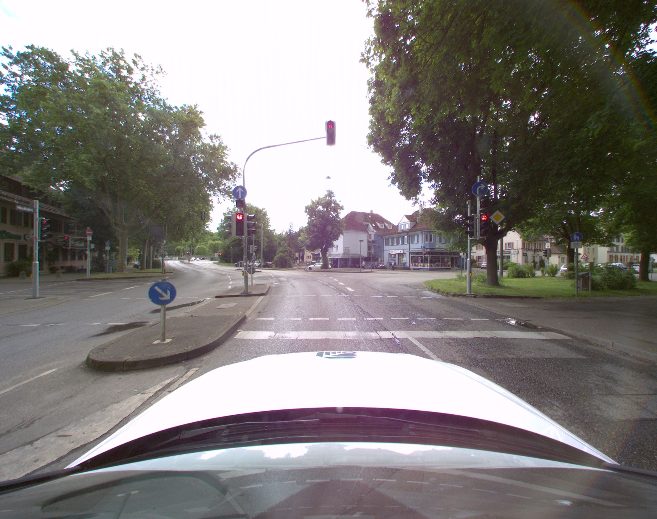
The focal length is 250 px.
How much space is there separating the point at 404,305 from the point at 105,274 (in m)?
28.2

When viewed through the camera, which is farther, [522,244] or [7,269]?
[522,244]

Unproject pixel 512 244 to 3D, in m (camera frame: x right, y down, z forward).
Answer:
(37.48, -2.81, 51.25)

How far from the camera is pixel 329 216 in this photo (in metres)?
36.9

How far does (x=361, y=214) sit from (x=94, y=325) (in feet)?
201

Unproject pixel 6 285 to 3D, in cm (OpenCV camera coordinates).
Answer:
(-2167, 180, 1630)

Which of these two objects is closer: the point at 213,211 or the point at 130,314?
the point at 130,314

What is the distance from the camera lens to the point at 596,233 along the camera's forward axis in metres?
21.5

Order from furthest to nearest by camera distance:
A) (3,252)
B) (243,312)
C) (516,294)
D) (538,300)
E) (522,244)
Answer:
(522,244), (3,252), (516,294), (538,300), (243,312)

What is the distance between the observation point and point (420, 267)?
4457cm

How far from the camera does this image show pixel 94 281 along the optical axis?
745 inches

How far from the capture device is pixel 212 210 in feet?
120

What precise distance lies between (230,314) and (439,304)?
21.8 feet

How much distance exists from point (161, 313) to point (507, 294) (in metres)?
13.1

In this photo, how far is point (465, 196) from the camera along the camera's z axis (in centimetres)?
1297

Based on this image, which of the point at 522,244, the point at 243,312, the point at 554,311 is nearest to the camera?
the point at 243,312

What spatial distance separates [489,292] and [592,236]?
20700 millimetres

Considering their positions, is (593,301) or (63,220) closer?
(593,301)

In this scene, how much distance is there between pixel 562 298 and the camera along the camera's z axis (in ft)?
35.0

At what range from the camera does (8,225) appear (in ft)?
69.3

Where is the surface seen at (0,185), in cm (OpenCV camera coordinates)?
(-2898, -625, 2140)

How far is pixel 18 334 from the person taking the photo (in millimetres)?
5348

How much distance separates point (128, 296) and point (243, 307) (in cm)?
709
